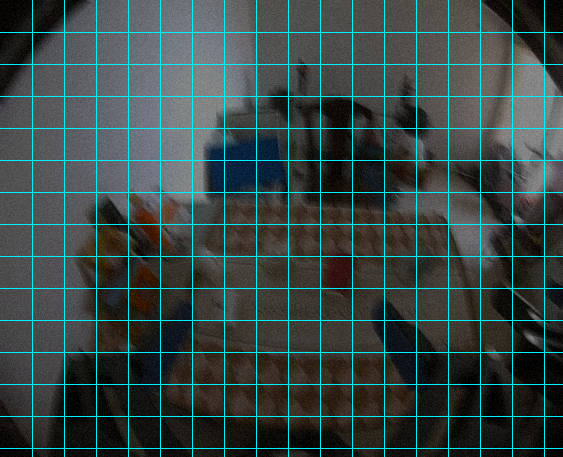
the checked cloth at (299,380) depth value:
413 mm
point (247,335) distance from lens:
486 mm
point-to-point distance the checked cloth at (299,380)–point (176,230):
618 mm
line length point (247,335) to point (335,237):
389 mm
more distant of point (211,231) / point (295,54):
point (295,54)
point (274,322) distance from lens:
507 mm
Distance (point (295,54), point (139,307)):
2339 mm
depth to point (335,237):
661 mm
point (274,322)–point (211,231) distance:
372 mm
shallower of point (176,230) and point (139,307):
point (139,307)
